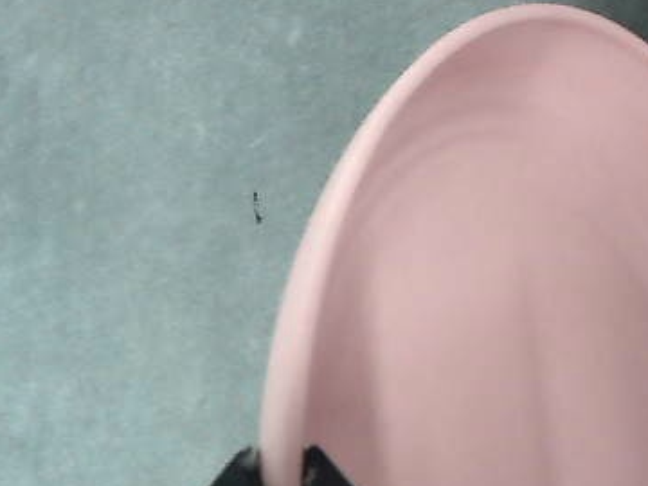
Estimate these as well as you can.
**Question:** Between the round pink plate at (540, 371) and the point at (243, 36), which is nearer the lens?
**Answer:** round pink plate at (540, 371)

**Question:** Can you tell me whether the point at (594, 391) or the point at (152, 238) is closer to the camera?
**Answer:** point at (594, 391)

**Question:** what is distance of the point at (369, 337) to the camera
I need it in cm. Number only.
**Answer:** 16.4

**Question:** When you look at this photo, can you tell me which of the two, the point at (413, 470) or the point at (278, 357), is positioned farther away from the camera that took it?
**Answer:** point at (413, 470)

